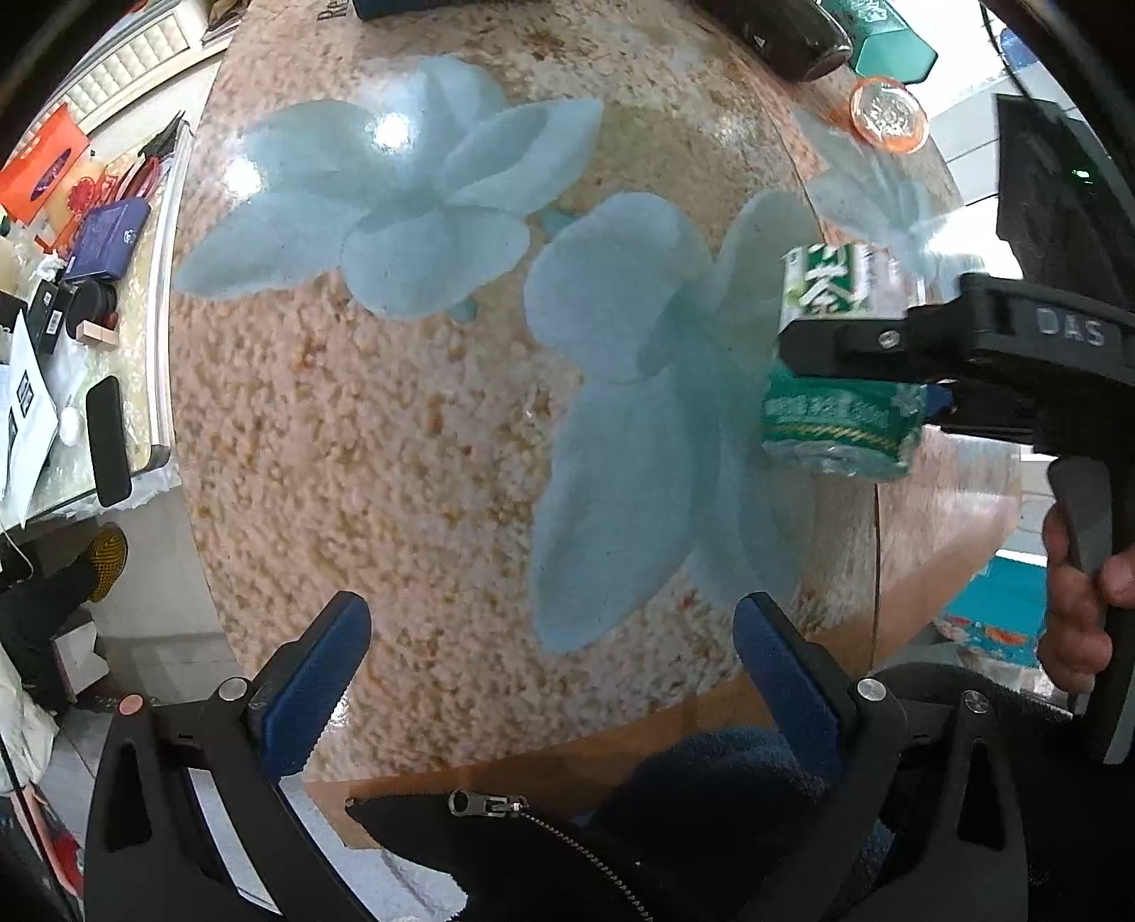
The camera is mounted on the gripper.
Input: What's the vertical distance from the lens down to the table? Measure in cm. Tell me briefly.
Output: It's 16 cm up.
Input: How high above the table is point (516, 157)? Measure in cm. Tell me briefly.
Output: It's 0 cm up.
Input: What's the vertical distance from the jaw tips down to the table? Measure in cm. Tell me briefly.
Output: I'd estimate 3 cm.
